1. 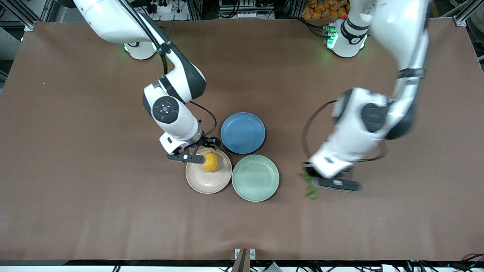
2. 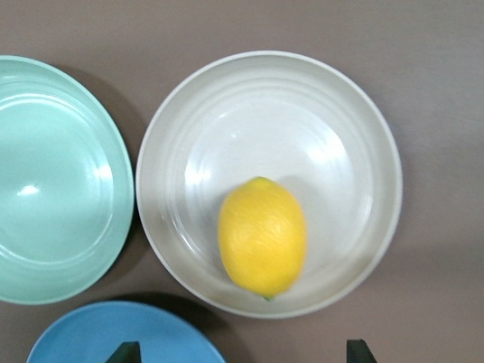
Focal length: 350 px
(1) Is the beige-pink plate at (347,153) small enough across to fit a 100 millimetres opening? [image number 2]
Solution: no
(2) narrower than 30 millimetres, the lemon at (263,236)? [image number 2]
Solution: no
